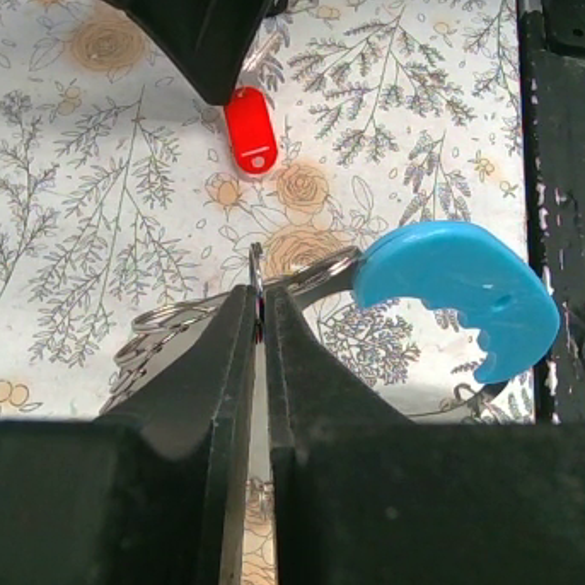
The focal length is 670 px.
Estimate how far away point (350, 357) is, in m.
0.29
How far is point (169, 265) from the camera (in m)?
0.31
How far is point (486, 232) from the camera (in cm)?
16.9
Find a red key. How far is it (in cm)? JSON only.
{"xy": [248, 121], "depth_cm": 33.1}
